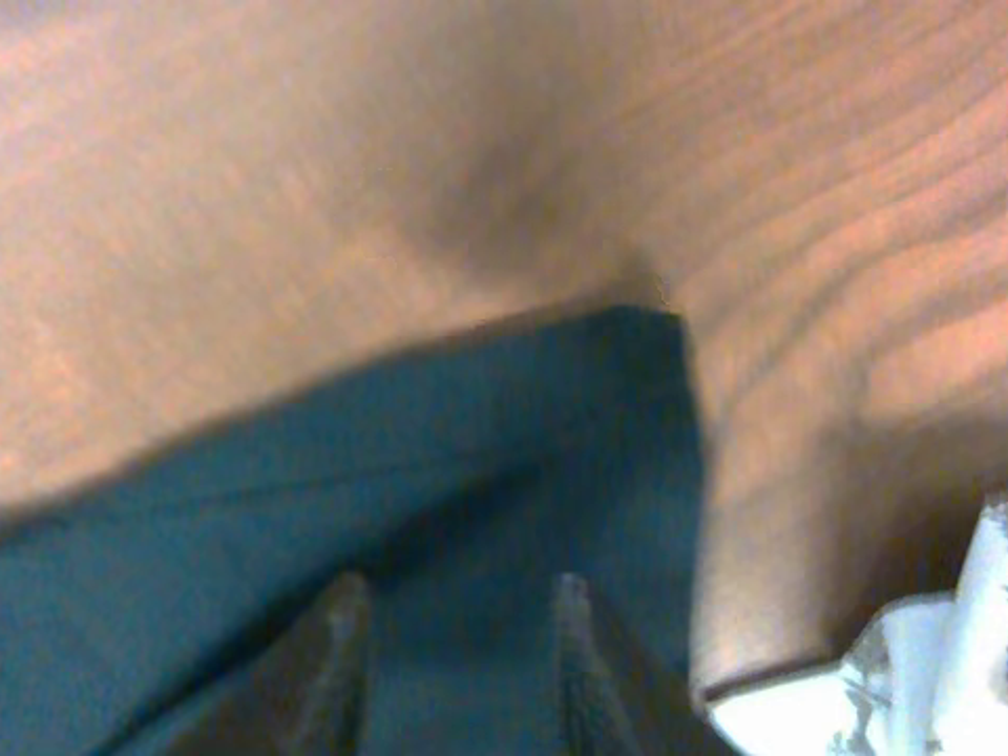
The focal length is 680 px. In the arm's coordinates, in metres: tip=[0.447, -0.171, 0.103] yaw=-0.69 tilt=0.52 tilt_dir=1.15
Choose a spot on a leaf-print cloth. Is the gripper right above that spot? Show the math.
Leaf-print cloth: at (988, 668)
Going straight down, the gripper lands at: (520, 516)
Error right in the picture: about 0.103 m
Error up in the picture: about -0.024 m
Picture right, in the arm's axes = (cos(yaw), sin(yaw)) = (cos(-0.69), sin(-0.69)) = (0.771, -0.637)
Picture up, in the arm's axes = (-sin(yaw), cos(yaw)) = (0.637, 0.771)
Move = error right * picture right + error up * picture up = 0.103 * (0.771, -0.637) + (-0.024) * (0.637, 0.771) = (0.064, -0.084) m
Target = tip + move = (0.447, -0.171) + (0.064, -0.084) = (0.511, -0.255) m
Length of the move = sqrt(0.064^2 + (-0.084)^2) = 0.106 m
Lined up (within 0.02 m)? 0.106 >= 0.02, so no
